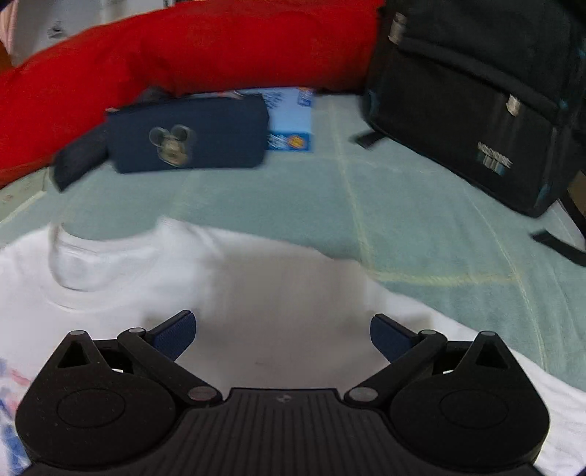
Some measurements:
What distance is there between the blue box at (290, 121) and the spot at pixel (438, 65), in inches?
7.7

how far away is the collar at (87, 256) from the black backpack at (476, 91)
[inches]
16.7

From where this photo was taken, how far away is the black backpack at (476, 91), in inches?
8.1

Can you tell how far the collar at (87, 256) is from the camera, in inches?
7.7

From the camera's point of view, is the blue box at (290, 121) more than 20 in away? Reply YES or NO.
NO.

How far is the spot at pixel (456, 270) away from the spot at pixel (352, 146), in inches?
7.4

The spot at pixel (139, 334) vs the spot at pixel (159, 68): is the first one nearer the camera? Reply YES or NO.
YES.

